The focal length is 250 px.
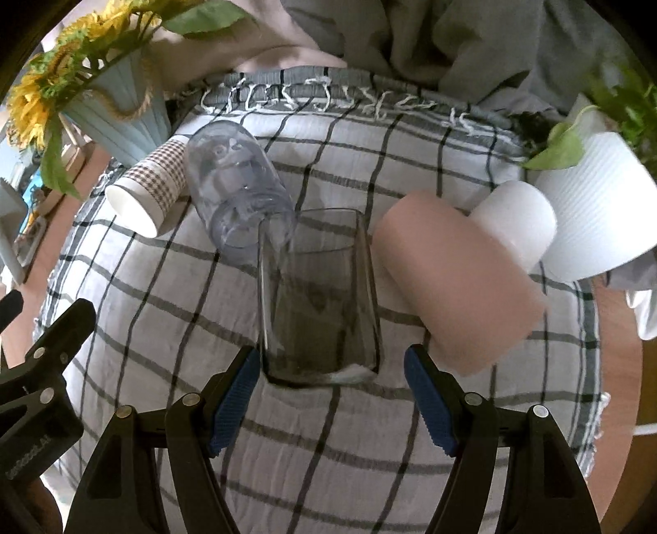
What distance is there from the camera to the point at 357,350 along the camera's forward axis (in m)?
0.161

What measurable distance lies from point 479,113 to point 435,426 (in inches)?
12.83

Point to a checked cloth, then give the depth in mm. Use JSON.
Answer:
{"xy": [328, 460], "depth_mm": 134}

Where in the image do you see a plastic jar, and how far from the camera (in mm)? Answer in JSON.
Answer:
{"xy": [234, 185], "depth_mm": 143}

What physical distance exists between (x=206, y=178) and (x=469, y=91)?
29.1cm

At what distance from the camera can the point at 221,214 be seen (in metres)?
0.141

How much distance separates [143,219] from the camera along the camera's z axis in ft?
0.563

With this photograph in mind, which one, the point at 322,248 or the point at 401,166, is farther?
the point at 401,166

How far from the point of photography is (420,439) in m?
0.138

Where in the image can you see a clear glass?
(318,295)

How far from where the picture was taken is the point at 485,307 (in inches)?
4.26

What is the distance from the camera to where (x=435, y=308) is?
0.432 ft

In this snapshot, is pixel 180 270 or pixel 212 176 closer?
pixel 212 176

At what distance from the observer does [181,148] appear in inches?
7.36

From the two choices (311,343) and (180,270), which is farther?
(180,270)

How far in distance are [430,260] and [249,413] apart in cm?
14.9

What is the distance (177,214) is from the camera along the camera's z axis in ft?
0.685

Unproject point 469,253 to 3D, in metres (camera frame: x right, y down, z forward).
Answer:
(0.072, -0.015, 0.119)

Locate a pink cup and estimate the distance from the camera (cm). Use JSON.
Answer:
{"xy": [460, 283], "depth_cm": 11.8}

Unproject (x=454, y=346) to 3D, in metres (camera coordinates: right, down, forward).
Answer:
(0.067, 0.036, 0.125)

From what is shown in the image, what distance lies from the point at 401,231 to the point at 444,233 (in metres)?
0.025
